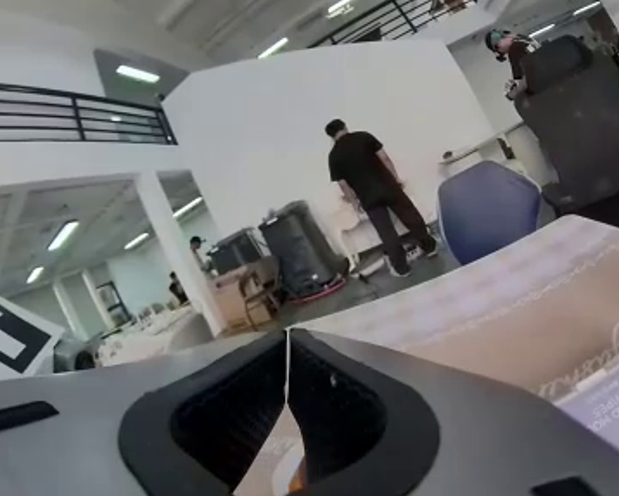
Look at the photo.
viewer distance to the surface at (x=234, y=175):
10.7 ft
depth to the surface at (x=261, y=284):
9.1 ft
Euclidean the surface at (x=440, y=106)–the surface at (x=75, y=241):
20.5 ft
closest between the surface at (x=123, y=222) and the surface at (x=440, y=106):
the surface at (x=440, y=106)
